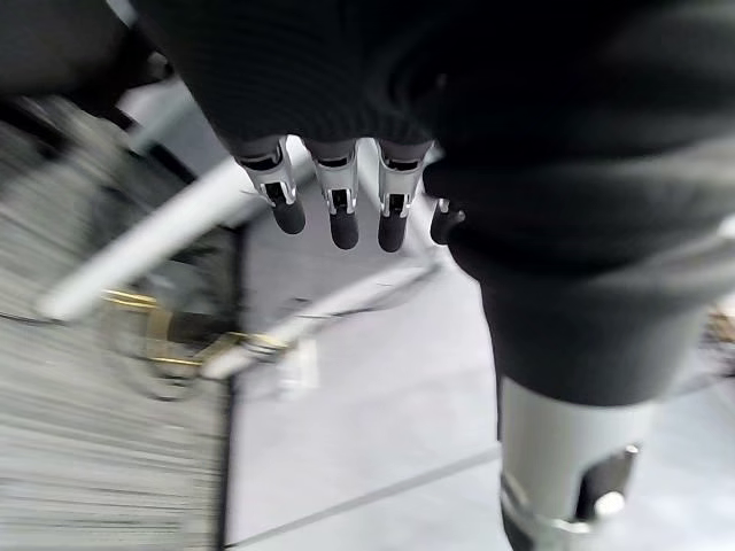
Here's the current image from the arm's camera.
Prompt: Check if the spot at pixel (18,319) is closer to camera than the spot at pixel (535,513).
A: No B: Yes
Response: A

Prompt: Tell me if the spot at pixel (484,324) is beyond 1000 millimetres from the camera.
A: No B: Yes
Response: A

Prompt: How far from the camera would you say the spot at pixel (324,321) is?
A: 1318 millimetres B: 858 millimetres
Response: B

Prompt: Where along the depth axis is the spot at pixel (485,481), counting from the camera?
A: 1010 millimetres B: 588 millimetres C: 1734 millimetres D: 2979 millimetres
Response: B

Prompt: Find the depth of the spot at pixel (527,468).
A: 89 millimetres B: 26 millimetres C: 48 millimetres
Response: A

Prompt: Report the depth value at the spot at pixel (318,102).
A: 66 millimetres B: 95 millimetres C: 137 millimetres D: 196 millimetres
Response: A

